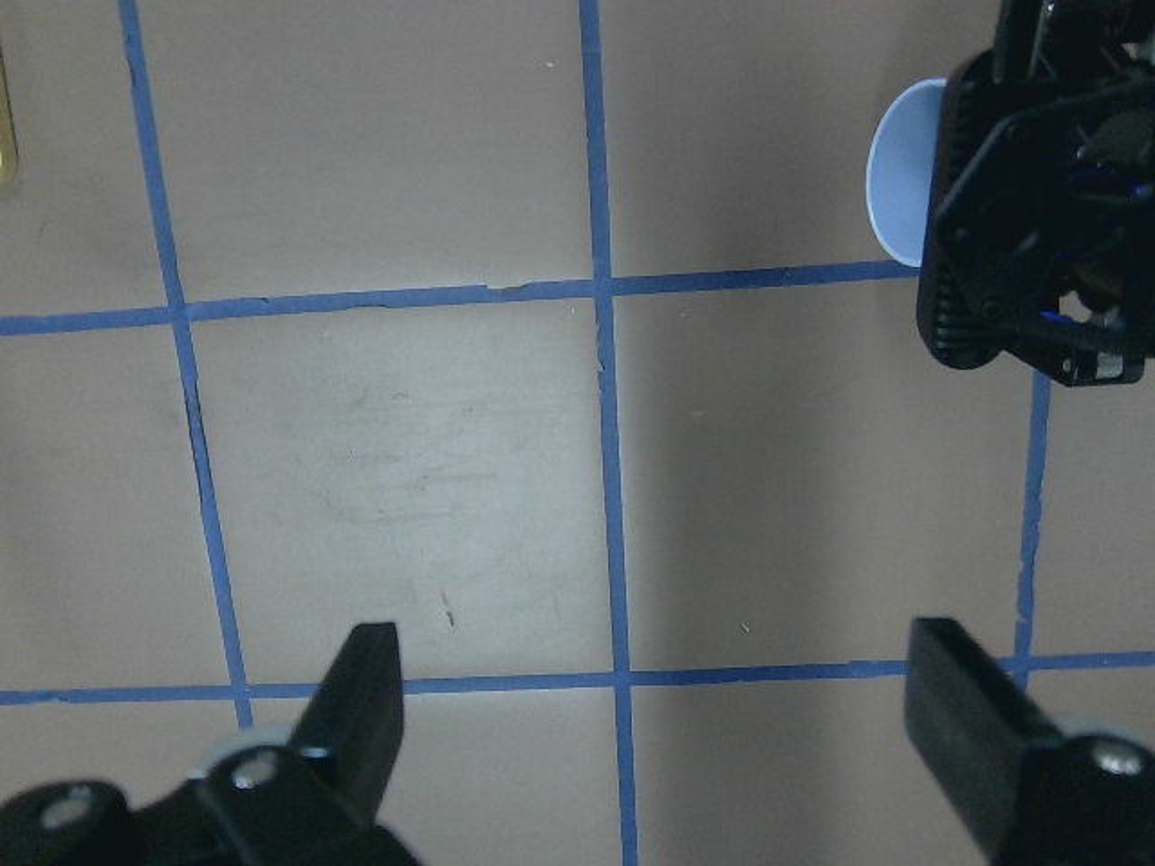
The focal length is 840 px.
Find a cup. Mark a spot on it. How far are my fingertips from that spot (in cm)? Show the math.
Where the fingertips would meet: at (653, 635), depth ≈ 15.9 cm
Cup: at (899, 163), depth ≈ 39.1 cm
Ahead = object depth - fingertip depth = 39.1 - 15.9 = 23.2 cm
Right of the fingertips ≈ 13.1 cm
Down from the fingertips ≈ -16.3 cm
Distance = sqrt(ahead^2 + right^2 + down^2) = sqrt(23.2^2 + 13.1^2 + (-16.3)^2) = 31.2 cm
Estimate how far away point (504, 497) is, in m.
0.494
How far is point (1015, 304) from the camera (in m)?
0.246
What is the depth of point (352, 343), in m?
0.477
